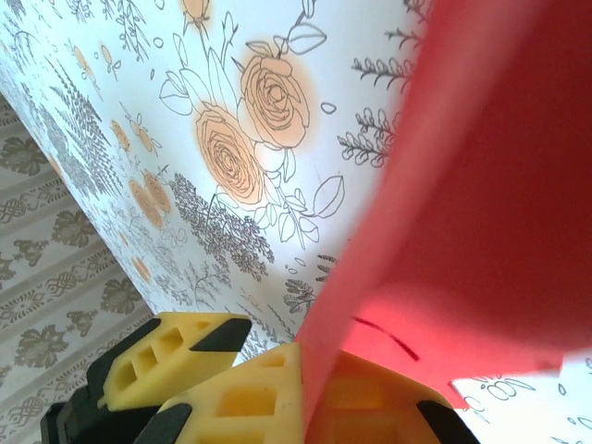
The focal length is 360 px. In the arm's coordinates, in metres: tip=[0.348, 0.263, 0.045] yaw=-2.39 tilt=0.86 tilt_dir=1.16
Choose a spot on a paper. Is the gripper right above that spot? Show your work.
Paper: pixel (481, 185)
Where the gripper would land: (353, 312)
Error right in the picture ≈ 0.017 m
Error up in the picture ≈ 0.051 m
Picture right, in the arm's axes = (cos(yaw), sin(yaw)) = (cos(-2.39), sin(-2.39)) = (-0.731, -0.683)
Picture up, in the arm's axes = (-sin(yaw), cos(yaw)) = (0.683, -0.731)
Move = error right * picture right + error up * picture up = 0.017 * (-0.731, -0.683) + 0.051 * (0.683, -0.731) = (0.022, -0.049) m
Target = tip + move = (0.348, 0.263) + (0.022, -0.049) = (0.370, 0.214) m
Length of the move = sqrt(0.022^2 + (-0.049)^2) = 0.054 m
Lined up (within 0.02 m)? 0.054 >= 0.02, so no
